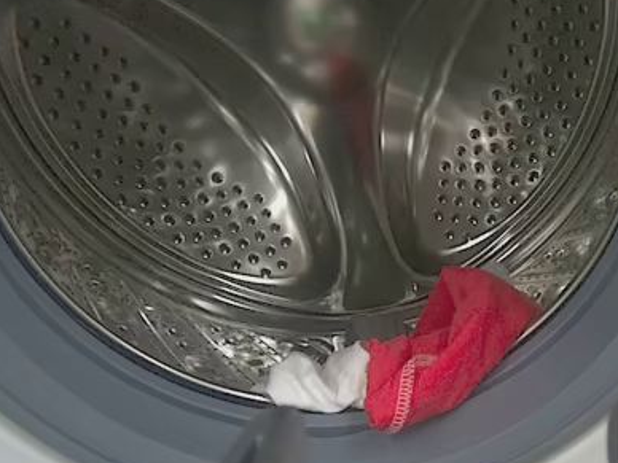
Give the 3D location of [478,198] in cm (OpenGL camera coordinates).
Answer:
(15.2, 3.1, -70.9)

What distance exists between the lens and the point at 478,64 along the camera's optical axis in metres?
0.662

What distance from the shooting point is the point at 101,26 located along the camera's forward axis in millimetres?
661

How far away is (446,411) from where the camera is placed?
383mm

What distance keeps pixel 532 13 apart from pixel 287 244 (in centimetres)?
28.7

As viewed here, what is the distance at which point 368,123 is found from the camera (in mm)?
675

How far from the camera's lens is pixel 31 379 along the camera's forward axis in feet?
1.111

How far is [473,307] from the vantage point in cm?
41.6

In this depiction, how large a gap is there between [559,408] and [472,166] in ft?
1.246

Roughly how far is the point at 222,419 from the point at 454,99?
15.52 inches

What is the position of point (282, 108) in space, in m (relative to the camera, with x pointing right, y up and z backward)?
(-0.019, 0.098, -0.680)

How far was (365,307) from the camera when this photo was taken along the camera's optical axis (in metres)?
0.729

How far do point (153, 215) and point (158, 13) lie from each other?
0.166m

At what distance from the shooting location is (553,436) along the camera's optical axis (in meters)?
0.344

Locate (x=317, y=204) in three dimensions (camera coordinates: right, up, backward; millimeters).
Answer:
(9, 22, -714)

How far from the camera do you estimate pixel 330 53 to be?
657 mm
